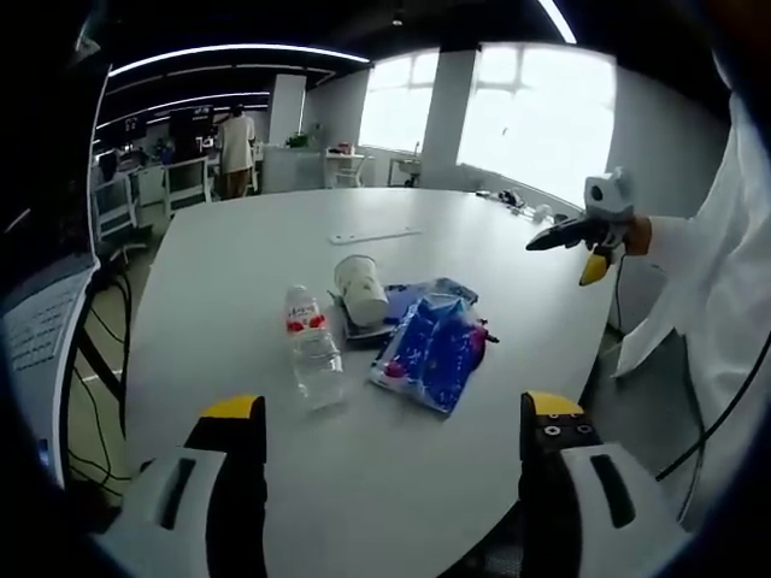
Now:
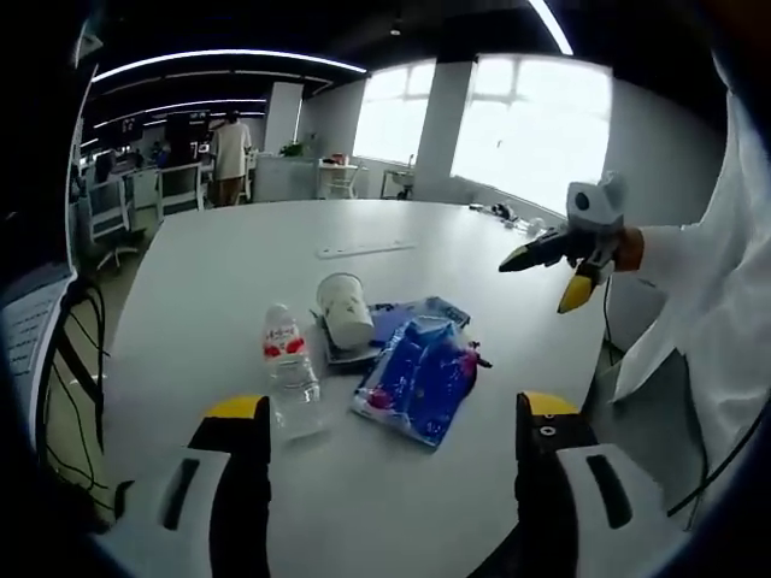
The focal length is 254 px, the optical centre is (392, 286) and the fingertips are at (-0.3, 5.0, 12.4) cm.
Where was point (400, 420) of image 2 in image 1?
[416, 388]
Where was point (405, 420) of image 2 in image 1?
[420, 388]
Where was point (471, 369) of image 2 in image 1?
[480, 343]
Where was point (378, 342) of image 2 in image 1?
[392, 319]
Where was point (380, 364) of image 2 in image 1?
[395, 338]
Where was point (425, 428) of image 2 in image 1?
[439, 397]
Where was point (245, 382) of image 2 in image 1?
[265, 362]
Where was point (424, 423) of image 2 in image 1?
[437, 392]
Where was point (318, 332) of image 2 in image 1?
[336, 311]
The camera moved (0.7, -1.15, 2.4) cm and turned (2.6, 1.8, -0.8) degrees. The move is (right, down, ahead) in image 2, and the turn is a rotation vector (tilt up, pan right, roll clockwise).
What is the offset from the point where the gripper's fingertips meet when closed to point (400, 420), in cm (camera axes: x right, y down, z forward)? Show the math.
In image 1: (416, 388)
Lens distortion: too large to triangulate
Depth by eye ≈ 21.6 cm
Right of the camera ≈ 0.8 cm
Down from the camera ≈ 12.7 cm
Offset = (right, down, depth) − fingertips = (0.8, 12.7, 21.6) − (-0.3, 5.0, 12.4) = (1.1, 7.7, 9.2) cm
Would closing now pinch that exact spot? no
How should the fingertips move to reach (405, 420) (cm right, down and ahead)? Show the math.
In image 1: (420, 388)
Lens distortion: too large to triangulate
Depth by eye ≈ 21.4 cm
Right of the camera ≈ 1.2 cm
Down from the camera ≈ 12.6 cm
Offset = (right, down, depth) − fingertips = (1.2, 12.6, 21.4) − (-0.3, 5.0, 12.4) = (1.5, 7.6, 9.0) cm
Would closing now pinch that exact spot? no
